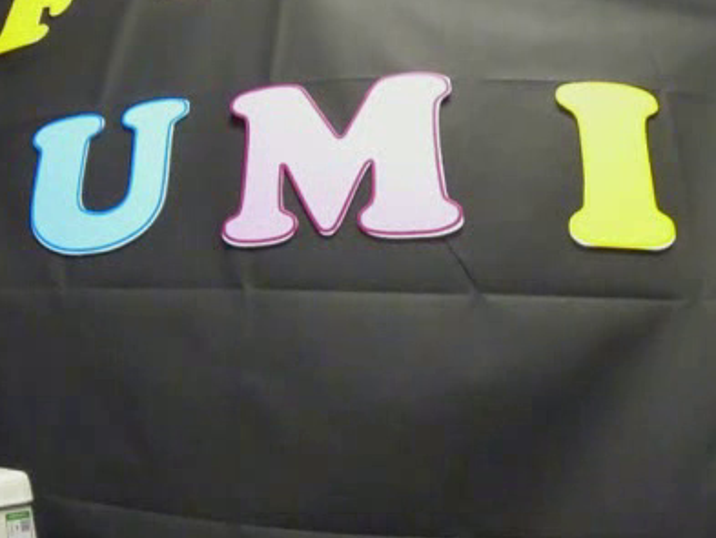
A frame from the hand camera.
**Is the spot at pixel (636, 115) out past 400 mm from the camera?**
yes

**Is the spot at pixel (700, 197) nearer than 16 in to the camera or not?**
no

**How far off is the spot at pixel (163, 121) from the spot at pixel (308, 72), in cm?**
about 28.1 cm

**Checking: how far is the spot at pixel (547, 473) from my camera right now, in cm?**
about 72.6 cm

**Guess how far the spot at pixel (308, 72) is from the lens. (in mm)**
about 1010 mm

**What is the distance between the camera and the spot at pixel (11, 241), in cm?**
about 100.4 cm

